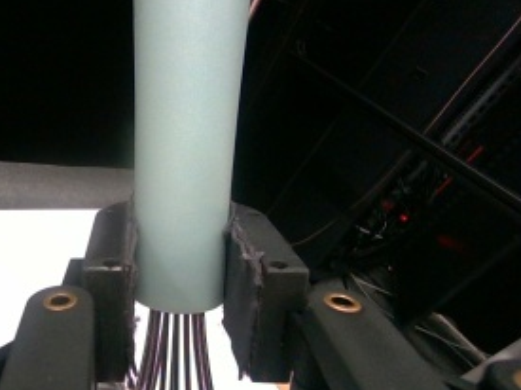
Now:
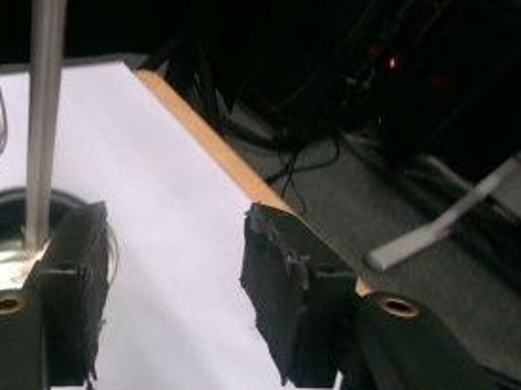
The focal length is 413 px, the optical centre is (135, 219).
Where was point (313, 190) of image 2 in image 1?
hidden
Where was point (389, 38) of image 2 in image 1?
[401, 197]
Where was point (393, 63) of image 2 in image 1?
[404, 218]
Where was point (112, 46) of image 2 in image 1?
hidden
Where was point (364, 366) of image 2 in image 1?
on the gripper
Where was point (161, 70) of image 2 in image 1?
hidden
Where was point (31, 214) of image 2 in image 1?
hidden
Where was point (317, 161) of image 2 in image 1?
hidden
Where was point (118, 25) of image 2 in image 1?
hidden
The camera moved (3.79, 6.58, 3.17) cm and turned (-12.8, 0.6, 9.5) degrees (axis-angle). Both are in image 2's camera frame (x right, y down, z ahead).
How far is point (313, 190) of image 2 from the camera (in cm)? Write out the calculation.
Same point in image 1: hidden, so can't triangulate
Estimated depth ~ 159.7 cm
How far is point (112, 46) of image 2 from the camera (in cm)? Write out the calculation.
Same point in image 1: hidden, so can't triangulate
Estimated depth ~ 163.0 cm
